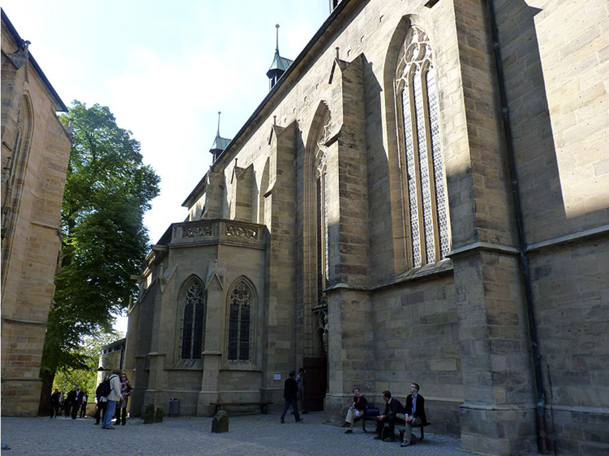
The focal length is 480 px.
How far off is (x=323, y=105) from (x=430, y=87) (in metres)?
5.99

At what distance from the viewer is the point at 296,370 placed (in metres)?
17.1

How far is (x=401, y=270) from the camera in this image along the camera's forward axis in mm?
12828

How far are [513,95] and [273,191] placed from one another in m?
10.5

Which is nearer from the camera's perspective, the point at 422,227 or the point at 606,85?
the point at 606,85

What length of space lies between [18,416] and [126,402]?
5.39 metres

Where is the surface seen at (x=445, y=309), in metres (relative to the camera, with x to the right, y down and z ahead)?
(3.22, 1.86, 10.96)

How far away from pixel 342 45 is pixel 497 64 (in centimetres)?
786

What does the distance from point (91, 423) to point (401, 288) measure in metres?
10.4

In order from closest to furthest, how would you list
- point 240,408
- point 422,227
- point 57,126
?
point 422,227
point 240,408
point 57,126

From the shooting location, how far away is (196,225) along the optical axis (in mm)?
18031

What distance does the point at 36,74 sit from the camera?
1916 cm

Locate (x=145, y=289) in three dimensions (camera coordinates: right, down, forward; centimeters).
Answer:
(-712, 278, 2161)

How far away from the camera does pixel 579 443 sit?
8016mm

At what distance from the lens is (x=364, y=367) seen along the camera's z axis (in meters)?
12.7

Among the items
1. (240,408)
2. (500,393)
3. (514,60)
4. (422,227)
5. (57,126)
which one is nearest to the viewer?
(500,393)

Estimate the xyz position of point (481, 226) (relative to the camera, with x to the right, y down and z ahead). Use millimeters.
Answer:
(3449, -26, 9375)

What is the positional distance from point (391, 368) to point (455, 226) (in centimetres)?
448

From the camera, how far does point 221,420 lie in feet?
37.6

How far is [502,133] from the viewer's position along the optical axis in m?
10.5

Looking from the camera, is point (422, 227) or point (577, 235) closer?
point (577, 235)

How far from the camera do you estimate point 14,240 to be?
57.1ft

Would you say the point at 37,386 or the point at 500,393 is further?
the point at 37,386
